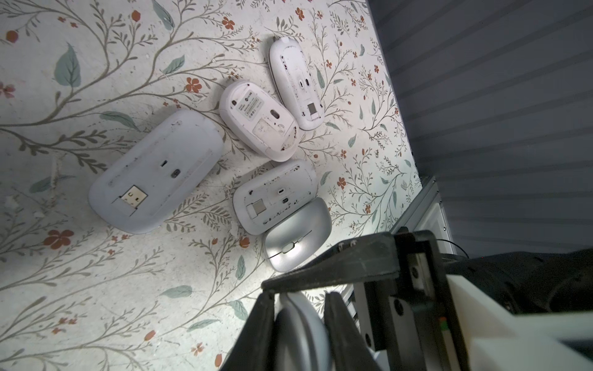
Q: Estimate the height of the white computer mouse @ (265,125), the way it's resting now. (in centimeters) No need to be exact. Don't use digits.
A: Three centimetres
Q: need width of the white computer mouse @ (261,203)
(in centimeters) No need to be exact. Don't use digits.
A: Five centimetres
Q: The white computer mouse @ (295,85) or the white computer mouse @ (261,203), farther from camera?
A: The white computer mouse @ (295,85)
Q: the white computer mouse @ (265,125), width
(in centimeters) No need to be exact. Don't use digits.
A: Six centimetres
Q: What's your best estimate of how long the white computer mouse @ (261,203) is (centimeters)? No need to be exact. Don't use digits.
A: Eleven centimetres
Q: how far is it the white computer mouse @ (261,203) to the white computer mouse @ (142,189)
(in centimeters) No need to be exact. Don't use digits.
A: Ten centimetres
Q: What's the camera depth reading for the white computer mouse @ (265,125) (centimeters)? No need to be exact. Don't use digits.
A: Twenty-three centimetres
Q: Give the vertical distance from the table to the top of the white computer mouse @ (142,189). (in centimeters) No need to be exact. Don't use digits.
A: Three centimetres
